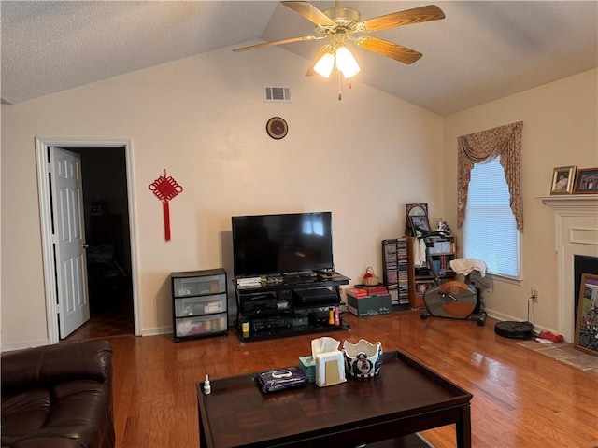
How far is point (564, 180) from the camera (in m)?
3.86
